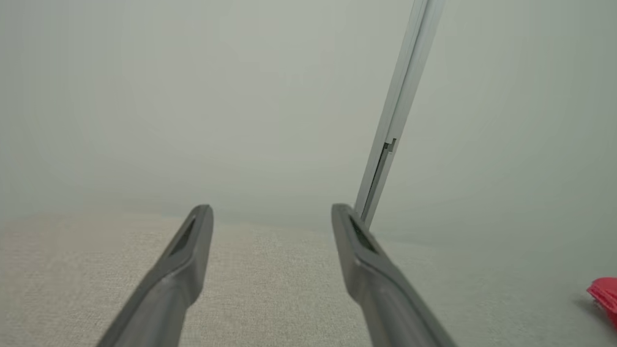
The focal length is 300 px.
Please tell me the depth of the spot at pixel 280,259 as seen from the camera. approximately 39.4 cm
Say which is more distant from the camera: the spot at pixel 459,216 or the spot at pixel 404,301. the spot at pixel 459,216
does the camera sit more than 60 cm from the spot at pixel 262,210 yes
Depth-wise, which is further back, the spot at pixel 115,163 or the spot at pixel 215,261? the spot at pixel 115,163
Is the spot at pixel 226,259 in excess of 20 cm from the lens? yes
